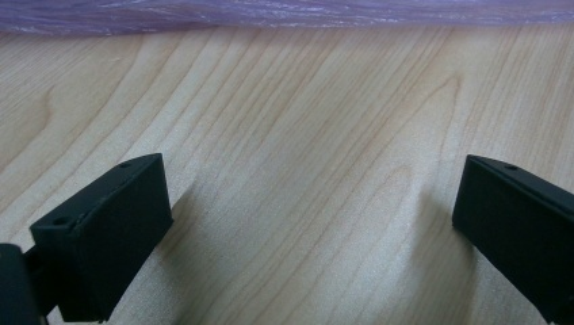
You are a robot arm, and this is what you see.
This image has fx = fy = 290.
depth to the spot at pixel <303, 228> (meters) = 0.095
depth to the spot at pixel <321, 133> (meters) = 0.110
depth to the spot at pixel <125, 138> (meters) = 0.108
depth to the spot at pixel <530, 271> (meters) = 0.066
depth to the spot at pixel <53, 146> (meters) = 0.107
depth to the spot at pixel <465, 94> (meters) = 0.117
